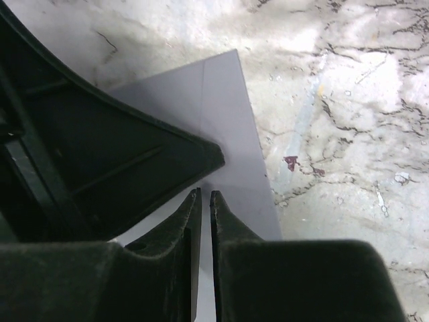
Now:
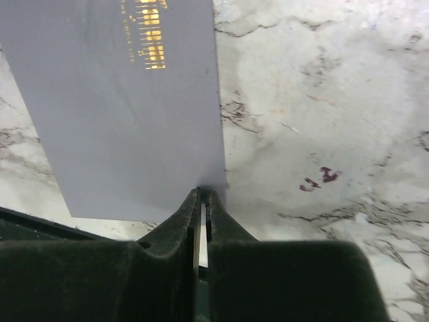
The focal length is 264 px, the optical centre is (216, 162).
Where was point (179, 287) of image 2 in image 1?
on the gripper
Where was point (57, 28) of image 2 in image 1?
hidden
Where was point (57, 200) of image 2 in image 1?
out of view
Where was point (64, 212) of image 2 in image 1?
out of view
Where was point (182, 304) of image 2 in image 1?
on the gripper
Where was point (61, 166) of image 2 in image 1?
out of view
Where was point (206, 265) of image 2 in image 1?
on the gripper
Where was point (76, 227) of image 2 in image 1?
out of view
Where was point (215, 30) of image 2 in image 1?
hidden
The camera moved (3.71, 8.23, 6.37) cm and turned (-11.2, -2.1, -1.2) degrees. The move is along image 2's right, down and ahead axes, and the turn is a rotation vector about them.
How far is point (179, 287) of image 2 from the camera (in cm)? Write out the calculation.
In image 1: it moves with the camera, so can't triangulate
Depth by eye ≈ 6.2 cm
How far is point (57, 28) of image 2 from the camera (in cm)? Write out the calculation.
In image 1: hidden, so can't triangulate
Depth by eye ≈ 12.5 cm
